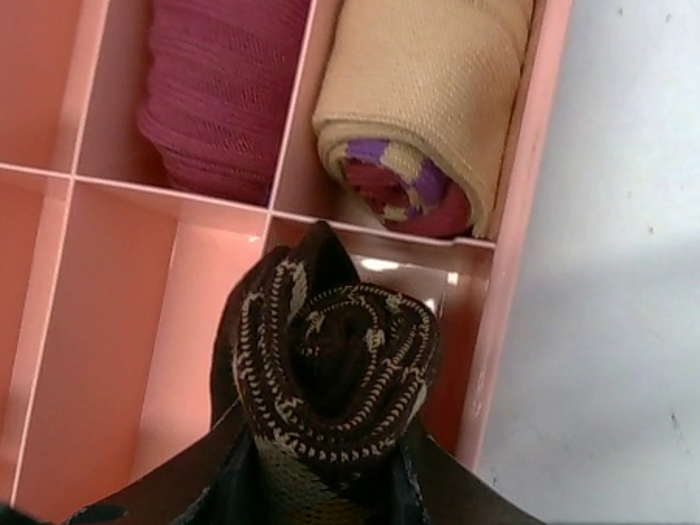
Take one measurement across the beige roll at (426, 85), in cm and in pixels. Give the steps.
Physical size ≈ 5.1 cm
Endpoints: (327, 65), (514, 103)
Size in the image = √((514 − 327)² + (103 − 65)²) = 191 px
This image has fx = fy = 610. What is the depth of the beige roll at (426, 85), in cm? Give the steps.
Depth = focal length × physical size ÷ size in the image = 610 × 5.1 ÷ 191 = 16.3 cm
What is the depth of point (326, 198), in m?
0.19
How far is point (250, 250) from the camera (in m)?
0.23
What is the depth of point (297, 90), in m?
0.16
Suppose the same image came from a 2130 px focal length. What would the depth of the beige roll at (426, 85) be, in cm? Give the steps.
Depth = focal length × physical size ÷ size in the image = 2130 × 5.1 ÷ 191 = 56.9 cm
